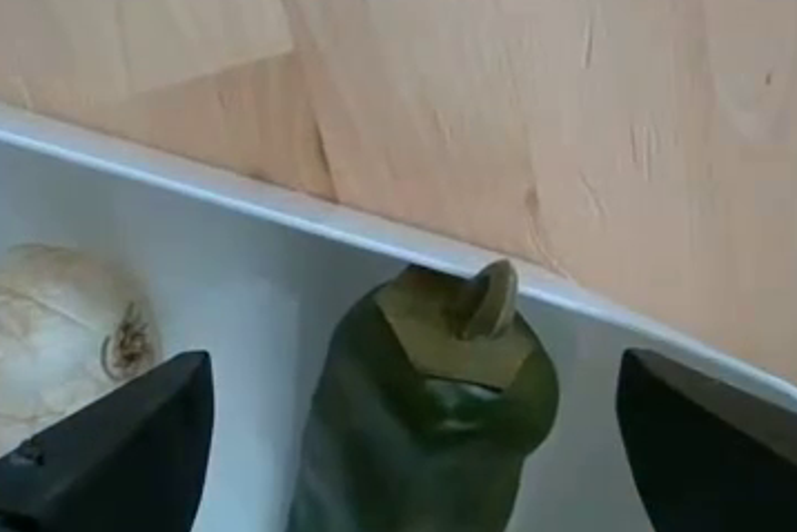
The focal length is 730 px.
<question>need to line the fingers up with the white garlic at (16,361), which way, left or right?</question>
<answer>left</answer>
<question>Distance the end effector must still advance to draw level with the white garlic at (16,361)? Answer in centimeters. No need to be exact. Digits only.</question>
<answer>1</answer>
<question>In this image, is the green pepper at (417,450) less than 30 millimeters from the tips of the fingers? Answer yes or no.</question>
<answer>Yes.</answer>
